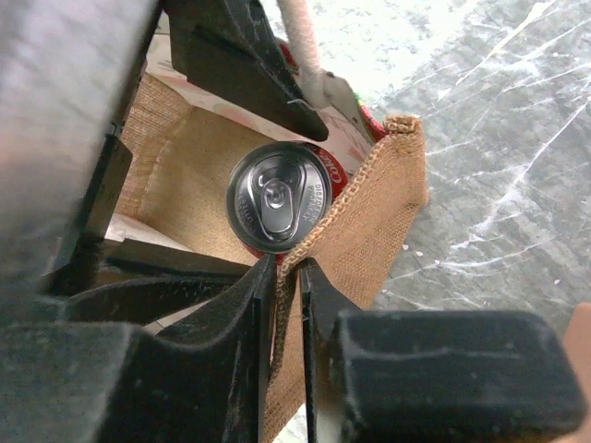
**How far from the tips of my gripper is the canvas bag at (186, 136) in millimetres?**
about 218 mm

**From the tips of the fingers, how far forward along the approach axis is the can in millimetres?**
about 38 mm

**How much lateral travel brings the tool tip in line with the can in millimetres?**
left by 6 mm

